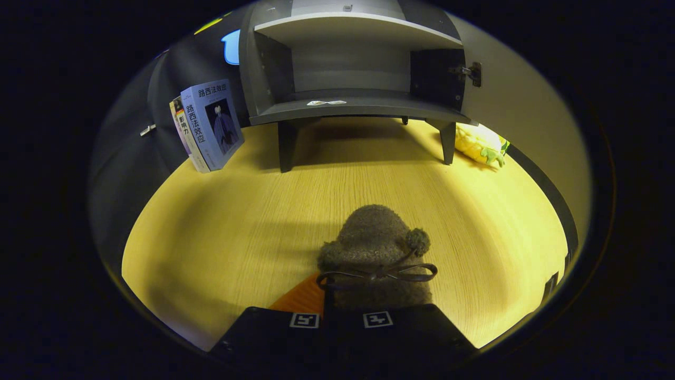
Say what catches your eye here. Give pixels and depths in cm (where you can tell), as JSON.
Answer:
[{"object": "hinge", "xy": [469, 71]}, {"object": "fuzzy brown slipper", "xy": [375, 253], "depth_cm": 12.8}, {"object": "shoe cabinet", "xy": [348, 108], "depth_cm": 21.5}, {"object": "wooden floor", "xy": [211, 227], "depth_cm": 21.0}, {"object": "yellow plush toy", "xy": [480, 145], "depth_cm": 27.8}, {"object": "pompom", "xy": [417, 240]}]

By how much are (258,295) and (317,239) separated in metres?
0.107

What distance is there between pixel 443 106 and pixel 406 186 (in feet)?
0.678

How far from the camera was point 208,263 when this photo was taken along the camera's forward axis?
163 millimetres

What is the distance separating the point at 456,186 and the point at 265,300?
35.7 cm

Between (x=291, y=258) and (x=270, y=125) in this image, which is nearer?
(x=291, y=258)

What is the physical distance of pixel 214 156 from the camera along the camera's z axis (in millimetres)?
317

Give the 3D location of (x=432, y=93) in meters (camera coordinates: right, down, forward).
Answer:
(0.222, -0.292, 0.308)

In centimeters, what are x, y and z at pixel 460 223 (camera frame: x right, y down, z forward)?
(17.6, 4.5, 21.2)

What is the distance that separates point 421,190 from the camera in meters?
0.267

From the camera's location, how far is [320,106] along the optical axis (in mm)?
211

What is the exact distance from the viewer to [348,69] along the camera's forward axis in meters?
0.368

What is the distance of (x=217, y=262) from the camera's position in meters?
0.166

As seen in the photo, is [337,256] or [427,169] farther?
[427,169]

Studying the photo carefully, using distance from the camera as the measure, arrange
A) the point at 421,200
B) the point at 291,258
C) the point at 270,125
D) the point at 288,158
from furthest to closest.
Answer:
the point at 270,125
the point at 288,158
the point at 421,200
the point at 291,258

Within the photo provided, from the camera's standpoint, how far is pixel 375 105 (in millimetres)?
216

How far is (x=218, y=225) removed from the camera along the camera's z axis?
0.700 feet

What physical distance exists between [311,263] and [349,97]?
31.3 centimetres
